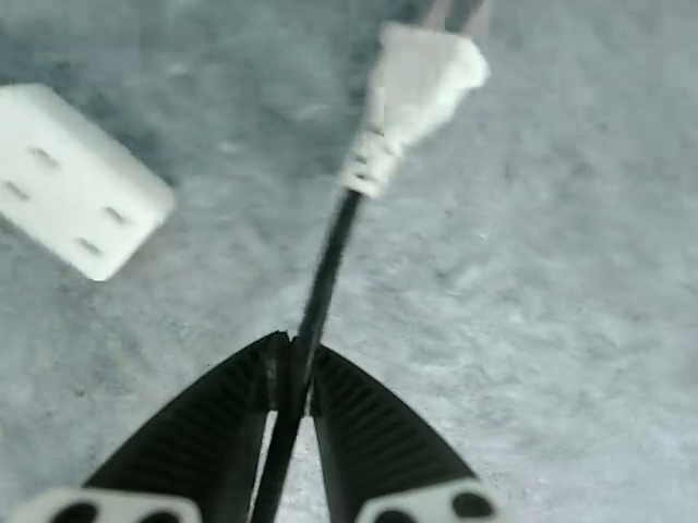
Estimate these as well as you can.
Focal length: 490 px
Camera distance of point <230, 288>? 17.5 cm
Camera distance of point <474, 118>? 15.0 cm
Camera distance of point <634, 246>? 16.8 cm
